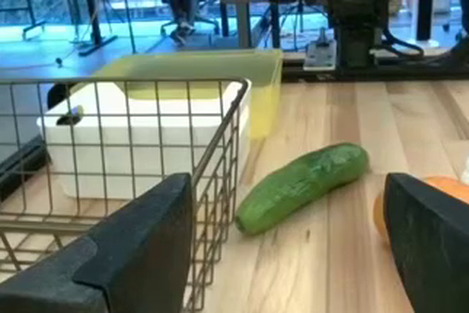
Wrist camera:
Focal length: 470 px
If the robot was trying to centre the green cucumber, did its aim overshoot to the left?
yes
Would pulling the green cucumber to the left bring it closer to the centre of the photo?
yes
